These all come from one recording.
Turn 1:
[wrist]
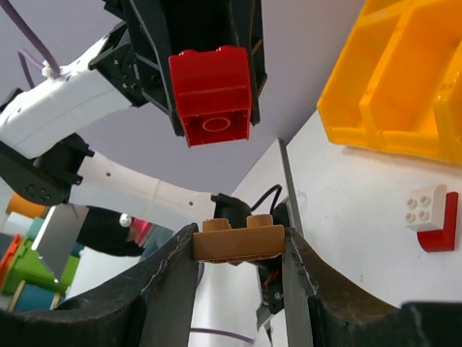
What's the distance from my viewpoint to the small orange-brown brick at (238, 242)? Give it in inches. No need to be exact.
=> It's 5 in away.
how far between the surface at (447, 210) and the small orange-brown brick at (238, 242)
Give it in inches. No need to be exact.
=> 13 in or so.
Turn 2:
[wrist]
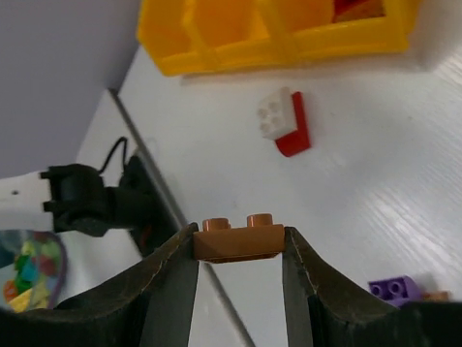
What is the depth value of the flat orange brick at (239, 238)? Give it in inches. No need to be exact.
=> 5 in or so.
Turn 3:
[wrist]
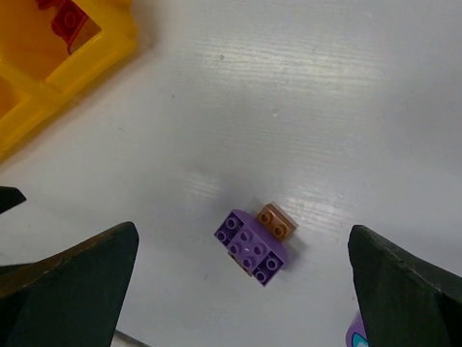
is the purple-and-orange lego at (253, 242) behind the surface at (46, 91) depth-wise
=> nope
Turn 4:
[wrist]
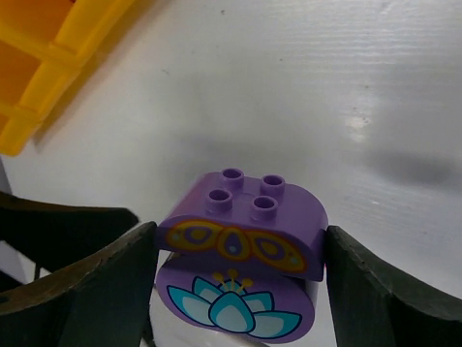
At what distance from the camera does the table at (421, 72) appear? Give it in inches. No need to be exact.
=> The table at (421, 72) sits about 7 in away.
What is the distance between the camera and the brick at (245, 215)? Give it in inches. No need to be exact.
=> Around 5 in.
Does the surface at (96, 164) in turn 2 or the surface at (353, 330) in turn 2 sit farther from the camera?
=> I'd go with the surface at (96, 164) in turn 2.
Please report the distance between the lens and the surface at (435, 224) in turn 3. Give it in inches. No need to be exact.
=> Looks like 11 in.
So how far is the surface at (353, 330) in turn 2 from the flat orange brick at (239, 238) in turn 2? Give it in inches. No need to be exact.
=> 3 in or so.
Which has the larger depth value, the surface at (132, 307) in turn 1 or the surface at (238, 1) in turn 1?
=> The surface at (238, 1) in turn 1 is farther.
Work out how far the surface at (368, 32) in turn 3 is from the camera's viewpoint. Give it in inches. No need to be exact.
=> 11 in from the camera.
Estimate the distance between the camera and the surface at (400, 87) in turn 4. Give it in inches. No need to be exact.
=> About 8 in.
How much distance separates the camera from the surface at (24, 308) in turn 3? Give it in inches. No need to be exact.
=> Looks like 3 in.
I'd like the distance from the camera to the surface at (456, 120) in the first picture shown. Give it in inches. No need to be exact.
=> Roughly 14 in.
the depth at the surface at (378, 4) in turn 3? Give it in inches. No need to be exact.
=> Maybe 11 in.
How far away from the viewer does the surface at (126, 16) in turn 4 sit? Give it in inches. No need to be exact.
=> Depth: 12 in.
